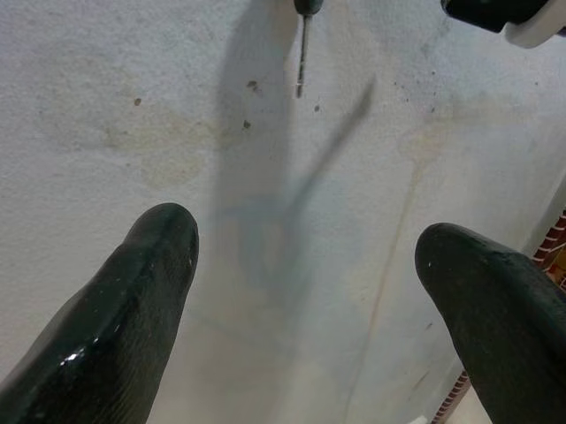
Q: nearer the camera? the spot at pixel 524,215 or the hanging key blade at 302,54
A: Of the spot at pixel 524,215 and the hanging key blade at 302,54, the shallower in depth is the hanging key blade at 302,54.
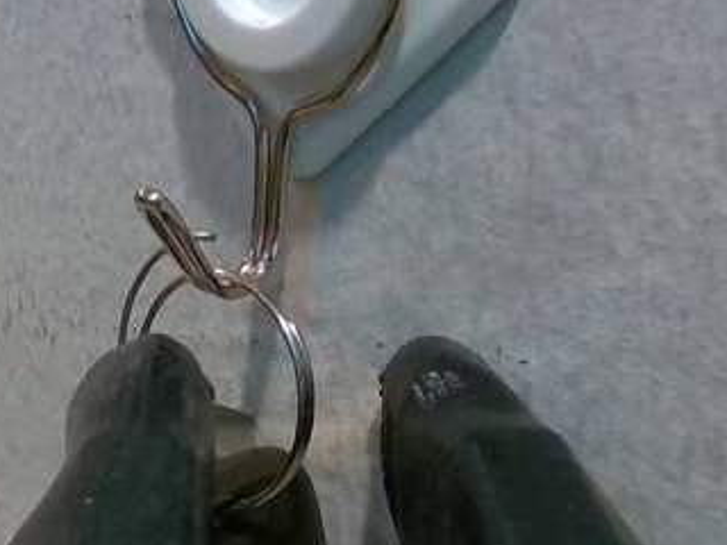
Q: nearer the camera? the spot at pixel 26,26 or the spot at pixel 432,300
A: Of the spot at pixel 26,26 and the spot at pixel 432,300, the shallower in depth is the spot at pixel 432,300.
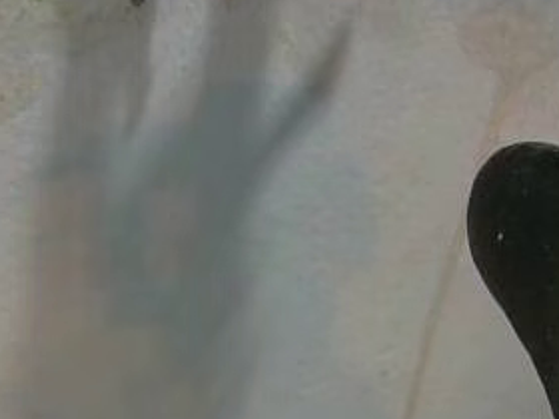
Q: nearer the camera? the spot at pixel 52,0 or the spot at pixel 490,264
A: Of the spot at pixel 52,0 and the spot at pixel 490,264, the shallower in depth is the spot at pixel 490,264.
